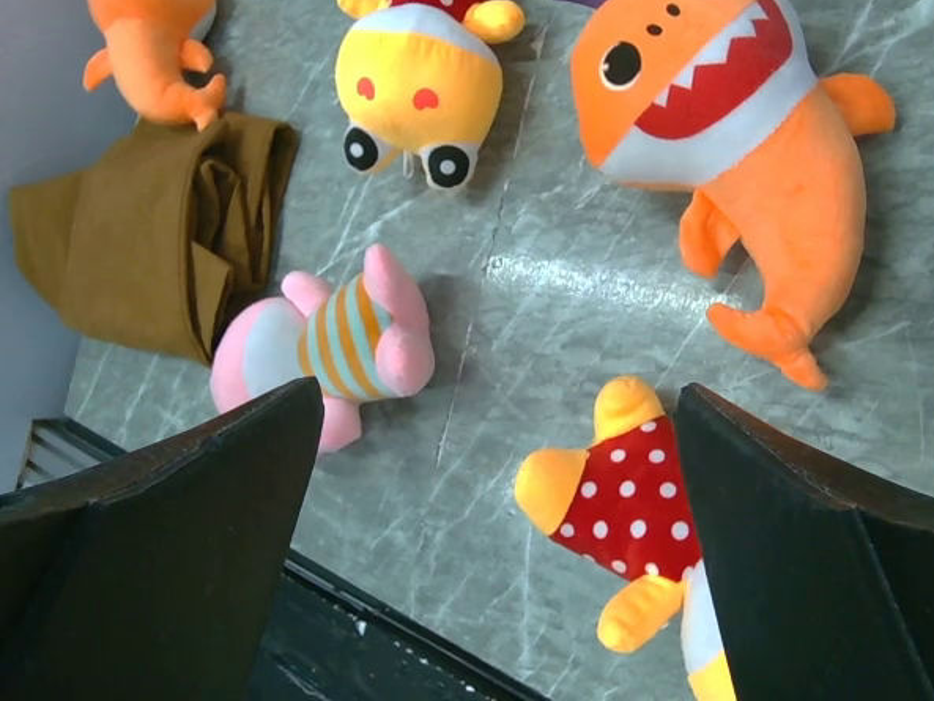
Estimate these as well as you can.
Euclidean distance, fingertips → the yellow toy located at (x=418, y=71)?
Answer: The gap between the jaw tips and the yellow toy located at (x=418, y=71) is about 0.30 m.
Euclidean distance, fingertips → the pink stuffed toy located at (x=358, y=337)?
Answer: The gap between the jaw tips and the pink stuffed toy located at (x=358, y=337) is about 0.27 m.
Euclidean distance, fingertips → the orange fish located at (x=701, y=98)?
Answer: The gap between the jaw tips and the orange fish located at (x=701, y=98) is about 0.20 m.
